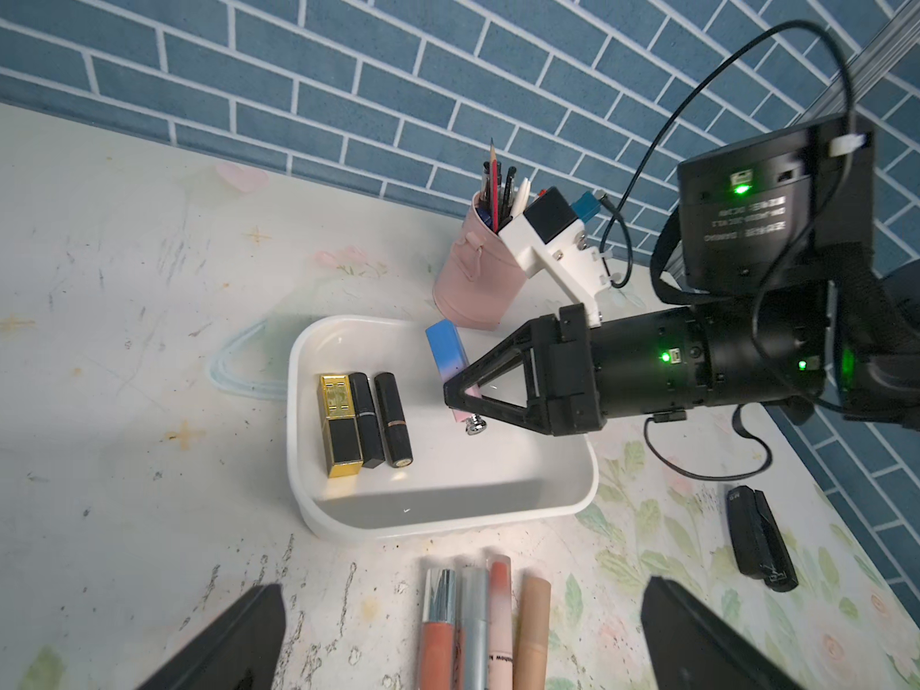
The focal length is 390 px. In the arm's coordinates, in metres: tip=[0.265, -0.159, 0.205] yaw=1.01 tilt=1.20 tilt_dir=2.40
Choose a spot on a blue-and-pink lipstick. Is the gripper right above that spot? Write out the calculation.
Blue-and-pink lipstick: pixel (447, 352)
Going straight down, the gripper lands at: (323, 661)
Offset right in the image ≈ 0.026 m
Offset up in the image ≈ 0.146 m
Image right, in the arm's axes = (cos(yaw), sin(yaw)) = (cos(1.01), sin(1.01)) = (0.532, 0.847)
Image up, in the arm's axes = (-sin(yaw), cos(yaw)) = (-0.847, 0.532)
Move = offset right * image right + offset up * image up = 0.026 * (0.532, 0.847) + 0.146 * (-0.847, 0.532) = (-0.110, 0.100) m
New position = tip + move = (0.265, -0.159) + (-0.110, 0.100) = (0.155, -0.059) m
Length of the move = sqrt((-0.110)^2 + 0.100^2) = 0.149 m
Lined up (within 0.02 m)? 0.149 >= 0.02, so no
